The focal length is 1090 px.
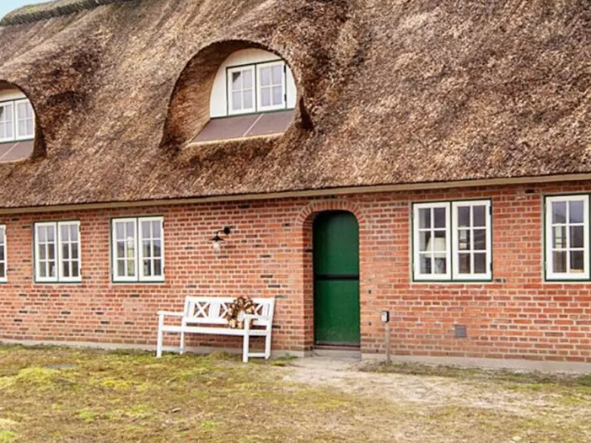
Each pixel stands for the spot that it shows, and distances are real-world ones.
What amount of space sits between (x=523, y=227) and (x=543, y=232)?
10.7 inches

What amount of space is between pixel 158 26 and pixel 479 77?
319 inches

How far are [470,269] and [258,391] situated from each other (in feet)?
10.9

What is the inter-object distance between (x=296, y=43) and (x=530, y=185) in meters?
4.39

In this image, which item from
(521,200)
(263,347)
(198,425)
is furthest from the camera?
(263,347)

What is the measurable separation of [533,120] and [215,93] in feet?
20.3

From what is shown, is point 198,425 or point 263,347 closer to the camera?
point 198,425

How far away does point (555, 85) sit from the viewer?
13.7 m

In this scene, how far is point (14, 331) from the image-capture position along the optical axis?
19.5m

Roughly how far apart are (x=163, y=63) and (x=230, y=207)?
4062mm

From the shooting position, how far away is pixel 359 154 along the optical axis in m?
14.7

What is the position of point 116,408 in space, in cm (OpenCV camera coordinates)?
(-194, 203, 1198)

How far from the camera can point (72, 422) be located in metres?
11.2

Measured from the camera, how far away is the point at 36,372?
1483 cm

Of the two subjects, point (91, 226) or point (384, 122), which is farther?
point (91, 226)

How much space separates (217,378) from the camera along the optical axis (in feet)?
46.5

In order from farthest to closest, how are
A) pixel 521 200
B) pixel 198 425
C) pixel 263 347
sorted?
pixel 263 347 → pixel 521 200 → pixel 198 425

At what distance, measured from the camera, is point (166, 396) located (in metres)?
12.8

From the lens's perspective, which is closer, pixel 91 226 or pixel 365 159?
pixel 365 159

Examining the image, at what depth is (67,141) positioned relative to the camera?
748 inches

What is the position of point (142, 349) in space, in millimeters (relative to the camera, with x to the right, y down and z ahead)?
(-2440, 2044, 17573)

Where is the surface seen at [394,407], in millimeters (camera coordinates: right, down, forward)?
(1026, 1931, 11593)

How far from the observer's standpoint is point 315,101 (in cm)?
1586
